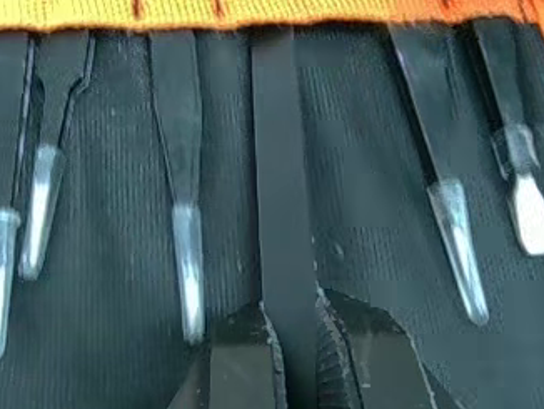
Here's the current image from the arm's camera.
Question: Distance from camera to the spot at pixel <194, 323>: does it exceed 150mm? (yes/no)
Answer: No

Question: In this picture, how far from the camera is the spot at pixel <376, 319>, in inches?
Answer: Estimated at 3.2in.

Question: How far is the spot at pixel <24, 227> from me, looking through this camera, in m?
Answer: Maybe 0.110m.

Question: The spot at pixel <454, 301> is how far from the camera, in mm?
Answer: The camera is 120mm from the spot at pixel <454, 301>.

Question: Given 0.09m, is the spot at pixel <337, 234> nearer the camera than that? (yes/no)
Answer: No

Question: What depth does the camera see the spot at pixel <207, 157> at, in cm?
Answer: Maybe 12.0cm.

